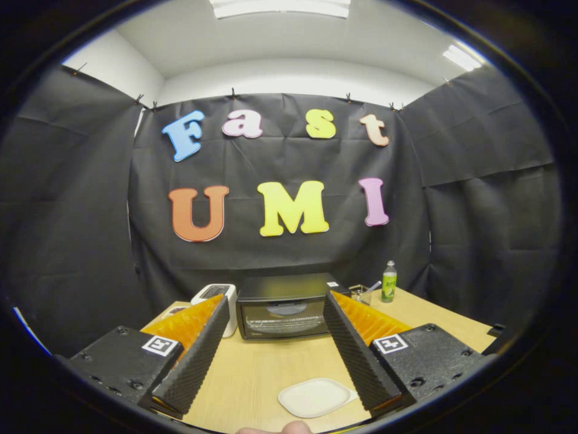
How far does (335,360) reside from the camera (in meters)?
0.372

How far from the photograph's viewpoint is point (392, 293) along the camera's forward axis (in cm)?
68.6

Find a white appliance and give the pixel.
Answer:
[231,300]

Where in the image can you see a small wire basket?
[361,293]

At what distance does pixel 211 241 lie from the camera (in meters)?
0.889

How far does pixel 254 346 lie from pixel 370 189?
3.298 feet

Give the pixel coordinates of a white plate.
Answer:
(315,396)

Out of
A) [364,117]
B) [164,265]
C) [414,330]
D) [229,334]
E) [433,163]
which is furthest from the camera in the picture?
[364,117]

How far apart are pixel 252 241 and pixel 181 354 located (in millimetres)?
874

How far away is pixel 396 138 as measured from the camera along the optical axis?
3.509 feet

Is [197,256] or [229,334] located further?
[197,256]

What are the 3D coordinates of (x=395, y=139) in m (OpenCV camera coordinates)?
(0.704, -0.590, 1.068)

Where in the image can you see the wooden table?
[260,373]

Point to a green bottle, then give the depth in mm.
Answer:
[389, 280], 694 mm

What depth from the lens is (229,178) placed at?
95.0 cm

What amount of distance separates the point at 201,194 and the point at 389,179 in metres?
1.040

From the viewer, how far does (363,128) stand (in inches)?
42.22

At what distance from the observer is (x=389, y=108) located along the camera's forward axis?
3.662 ft

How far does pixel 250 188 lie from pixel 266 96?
0.704m

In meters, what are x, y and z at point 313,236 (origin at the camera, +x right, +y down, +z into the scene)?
(0.123, 0.109, 0.969)

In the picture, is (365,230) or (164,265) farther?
(365,230)

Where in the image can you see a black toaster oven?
(284, 306)

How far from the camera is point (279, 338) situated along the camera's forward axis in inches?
19.62
